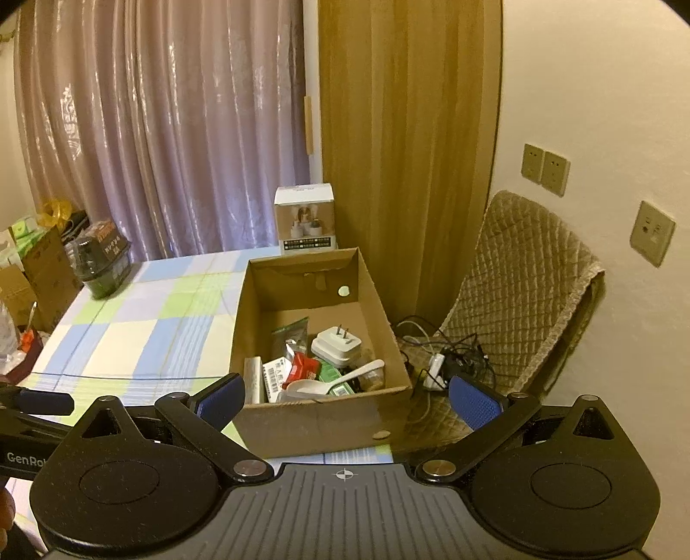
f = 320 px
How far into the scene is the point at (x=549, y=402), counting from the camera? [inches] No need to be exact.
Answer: It's roughly 27 in from the lens.
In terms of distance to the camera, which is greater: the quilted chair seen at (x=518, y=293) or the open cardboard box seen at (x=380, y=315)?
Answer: The farther one is the quilted chair.
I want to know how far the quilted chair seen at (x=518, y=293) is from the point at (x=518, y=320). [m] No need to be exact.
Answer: About 0.07 m.
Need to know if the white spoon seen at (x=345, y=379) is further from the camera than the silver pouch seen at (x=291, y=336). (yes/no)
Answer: No
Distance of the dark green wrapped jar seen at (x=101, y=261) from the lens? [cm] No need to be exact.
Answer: Approximately 66 cm.
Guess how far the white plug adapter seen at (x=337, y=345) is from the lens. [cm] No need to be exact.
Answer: That's 48 cm.
